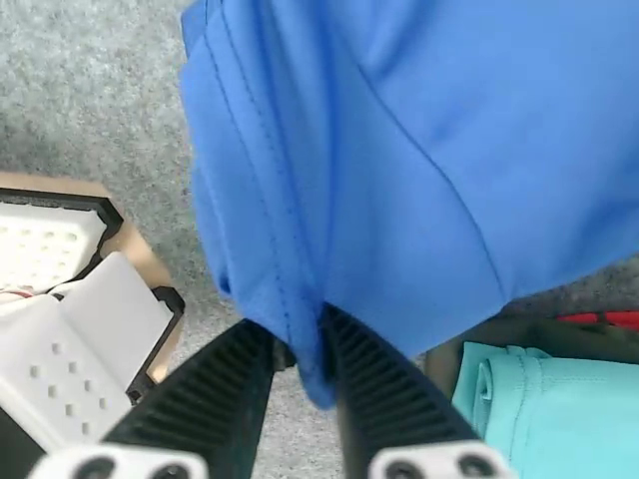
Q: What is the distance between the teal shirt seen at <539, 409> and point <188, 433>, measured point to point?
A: I'd say 15.0cm.
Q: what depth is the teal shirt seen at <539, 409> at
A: Estimated at 18.0cm.
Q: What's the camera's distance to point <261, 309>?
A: Roughly 12.1cm.
